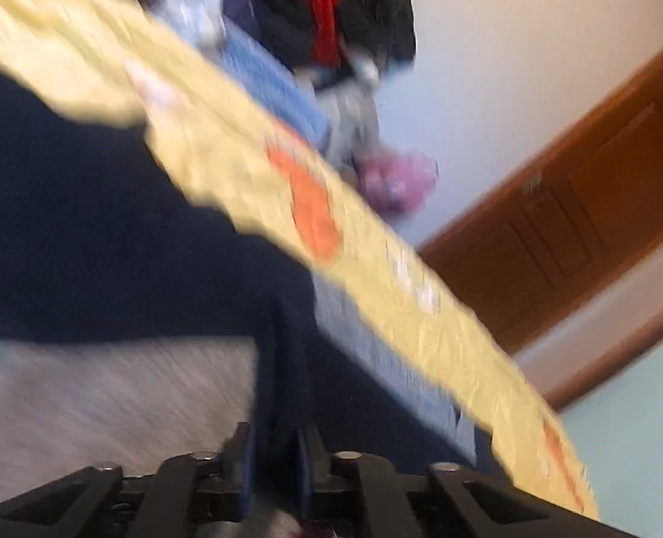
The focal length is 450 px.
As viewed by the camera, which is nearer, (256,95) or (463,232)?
(256,95)

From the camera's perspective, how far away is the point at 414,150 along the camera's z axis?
2.277 meters

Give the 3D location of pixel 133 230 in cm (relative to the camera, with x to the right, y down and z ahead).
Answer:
(-8.3, -1.8, 17.8)

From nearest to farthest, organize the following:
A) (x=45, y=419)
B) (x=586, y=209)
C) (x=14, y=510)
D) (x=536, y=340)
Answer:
(x=14, y=510) → (x=45, y=419) → (x=586, y=209) → (x=536, y=340)

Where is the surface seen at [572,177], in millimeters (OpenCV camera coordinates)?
(1319, -529, 2184)

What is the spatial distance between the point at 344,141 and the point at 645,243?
193.8 centimetres

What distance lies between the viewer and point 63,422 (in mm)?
108

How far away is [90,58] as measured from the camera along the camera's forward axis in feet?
0.856

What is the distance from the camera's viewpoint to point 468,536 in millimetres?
65

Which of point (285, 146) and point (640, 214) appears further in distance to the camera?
point (640, 214)

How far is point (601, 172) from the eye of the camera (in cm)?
214.6

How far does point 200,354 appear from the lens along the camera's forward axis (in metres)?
0.172

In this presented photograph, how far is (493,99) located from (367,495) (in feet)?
7.881

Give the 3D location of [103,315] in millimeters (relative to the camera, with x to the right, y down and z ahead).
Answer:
(-80, 15, 145)

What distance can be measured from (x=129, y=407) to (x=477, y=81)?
7.764ft

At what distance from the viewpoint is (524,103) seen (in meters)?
2.114

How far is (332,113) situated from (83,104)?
157.4 cm

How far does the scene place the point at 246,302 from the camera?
0.704ft

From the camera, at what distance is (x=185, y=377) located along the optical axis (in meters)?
0.159

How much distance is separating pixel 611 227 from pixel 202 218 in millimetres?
2666

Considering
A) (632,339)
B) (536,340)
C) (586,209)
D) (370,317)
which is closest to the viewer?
(370,317)

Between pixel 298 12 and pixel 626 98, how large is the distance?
5.868 feet

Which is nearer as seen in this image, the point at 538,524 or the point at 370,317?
the point at 538,524
